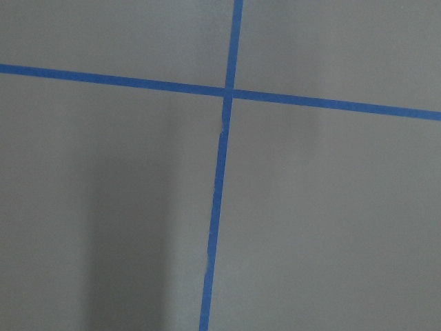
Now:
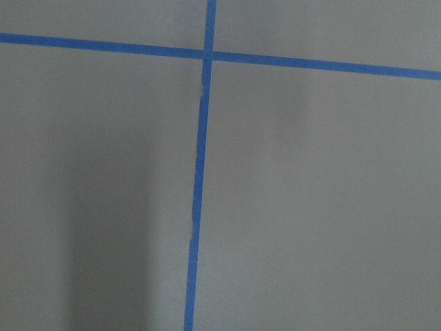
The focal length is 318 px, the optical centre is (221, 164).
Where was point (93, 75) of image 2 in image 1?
[117, 109]
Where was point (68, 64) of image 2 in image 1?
[94, 98]
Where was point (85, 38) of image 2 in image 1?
[111, 74]
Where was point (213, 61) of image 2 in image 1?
[233, 99]
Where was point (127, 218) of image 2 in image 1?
[143, 249]
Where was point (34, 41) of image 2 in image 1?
[63, 76]
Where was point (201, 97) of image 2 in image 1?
[221, 133]
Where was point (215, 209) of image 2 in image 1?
[230, 244]
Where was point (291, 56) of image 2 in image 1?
[310, 96]
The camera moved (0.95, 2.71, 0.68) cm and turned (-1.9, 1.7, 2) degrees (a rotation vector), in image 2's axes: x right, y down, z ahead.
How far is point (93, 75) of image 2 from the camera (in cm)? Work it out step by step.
Match in image 1: (117, 109)
Lens distortion: small
Without the rotation = (117, 109) rotated by (1.9, -1.7, -2) degrees = (104, 101)
Disparity in y = 101 - 75 = 26 px
Pixels from centre = 101 - 164 = -63 px
Depth = (focal length · move down - pixels from centre · move ahead) / disparity = (318 · 2.71 - (-63) · 0.68) / 26 = (861.78 - (-42.84)) / 26 = 904.62 / 26 = 34.8 cm
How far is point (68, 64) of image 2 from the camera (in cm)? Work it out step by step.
Match in image 1: (94, 98)
Lens distortion: small
Without the rotation = (94, 98) rotated by (1.9, -1.7, -2) degrees = (79, 91)
Disparity in y = 91 - 64 = 27 px
Pixels from centre = 91 - 164 = -73 px
Depth = (focal length · move down - pixels from centre · move ahead) / disparity = (318 · 2.71 - (-73) · 0.68) / 27 = (861.78 - (-49.64)) / 27 = 911.42 / 27 = 33.8 cm
